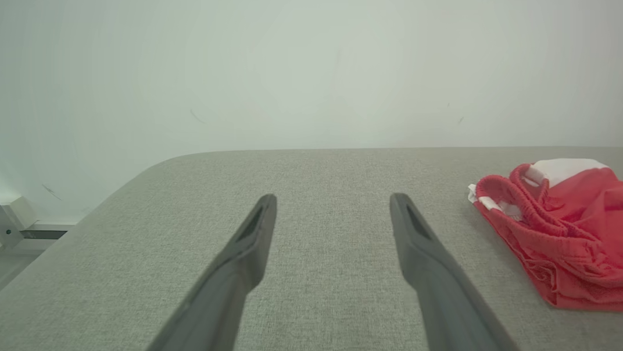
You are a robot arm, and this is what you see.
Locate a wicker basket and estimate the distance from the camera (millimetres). I can't tell, because I don't see any wicker basket.
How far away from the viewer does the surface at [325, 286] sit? 229 millimetres
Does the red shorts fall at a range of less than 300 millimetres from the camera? yes
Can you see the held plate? no
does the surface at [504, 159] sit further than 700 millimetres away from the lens no
